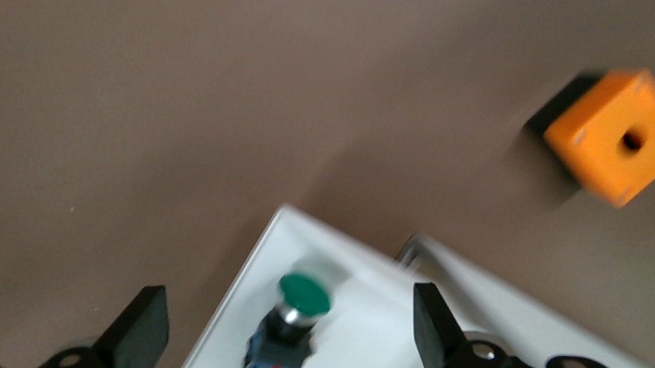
How far forward along the approach axis does the small green-capped push button at pixel (304,294) sit relative to the gripper's fingertips?
Options: 4.3 in | 2.5 in | 1.4 in
4.3 in
In camera terms, does the TCP go up or down to point at the small green-capped push button at pixel (304,294)?
Options: down | up
down
